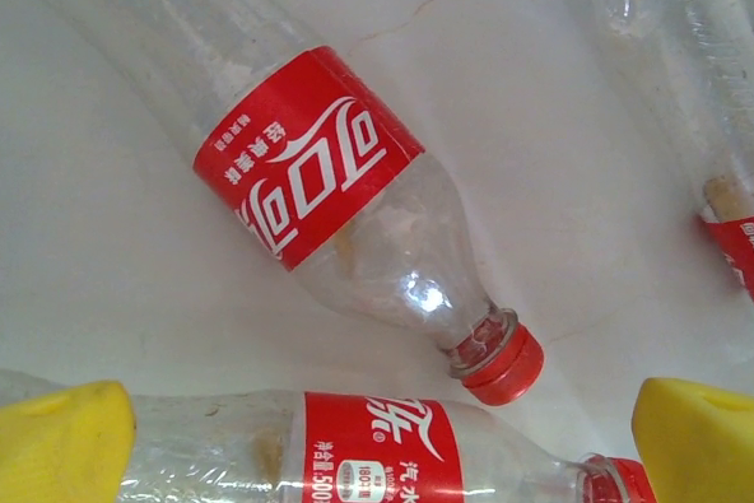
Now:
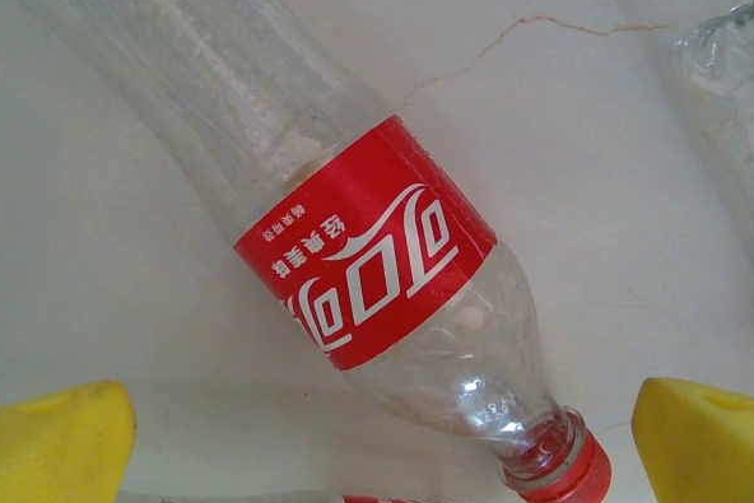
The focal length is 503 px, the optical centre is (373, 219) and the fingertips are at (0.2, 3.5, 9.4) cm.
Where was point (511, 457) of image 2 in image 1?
[450, 349]
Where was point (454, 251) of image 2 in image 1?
[382, 152]
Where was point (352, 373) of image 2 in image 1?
[302, 271]
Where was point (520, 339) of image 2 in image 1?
[451, 236]
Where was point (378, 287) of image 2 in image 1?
[317, 183]
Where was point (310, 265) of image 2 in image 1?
[257, 168]
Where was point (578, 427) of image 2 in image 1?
[511, 319]
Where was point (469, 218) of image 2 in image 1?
[397, 129]
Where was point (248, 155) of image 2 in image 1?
[201, 78]
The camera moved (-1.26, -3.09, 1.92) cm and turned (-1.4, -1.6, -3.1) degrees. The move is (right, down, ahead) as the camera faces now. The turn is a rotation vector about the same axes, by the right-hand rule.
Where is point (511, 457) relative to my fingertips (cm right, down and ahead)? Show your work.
In image 1: (450, 349)
Lens distortion: small
With the camera's turn undone = (450, 349) rotated by (1.4, 1.6, 3.1) degrees = (457, 341)
Shift in y = 341 − 457 = -116 px
Pixels from centre = 341 − 219 = 122 px
Depth = (focal length × move down − pixels from centre × move ahead) ÷ shift = (503 × (-3.09) − 122 × 1.92) ÷ (-116) = (-1554.27 − 234.24) ÷ (-116) = -1788.51 ÷ (-116) = 15.4 cm
Right of the camera = (x − centre x) × depth ÷ focal length = (511 − 373) × 15.4 ÷ 503 = 4.2 cm
Down from the camera = (y − centre y) × depth ÷ focal length = (457 − 219) × 15.4 ÷ 503 = 7.3 cm
From the fingertips = (right, down, depth) − fingertips = (4.2, 7.3, 15.4) − (0.2, 3.5, 9.4) = (4.0, 3.8, 6.0) cm
Between the fingers? no
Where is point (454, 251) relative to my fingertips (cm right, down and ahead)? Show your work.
In image 1: (382, 152)
Lens distortion: small
With the camera's turn undone = (382, 152) rotated by (1.4, 1.6, 3.1) degrees = (400, 140)
Shift in y = 140 − 251 = -111 px
Pixels from centre = 140 − 219 = -79 px
Depth = (focal length × move down − pixels from centre × move ahead) ÷ shift = (503 × (-3.09) − (-79) × 1.92) ÷ (-111) = (-1554.27 − (-151.68)) ÷ (-111) = -1402.59 ÷ (-111) = 12.6 cm
Right of the camera = (x − centre x) × depth ÷ focal length = (454 − 373) × 12.6 ÷ 503 = 2.0 cm
Down from the camera = (y − centre y) × depth ÷ focal length = (251 − 219) × 12.6 ÷ 503 = 0.8 cm
From the fingertips = (right, down, depth) − fingertips = (2.0, 0.8, 12.6) − (0.2, 3.5, 9.4) = (1.8, -2.7, 3.2) cm
Between the fingers? no
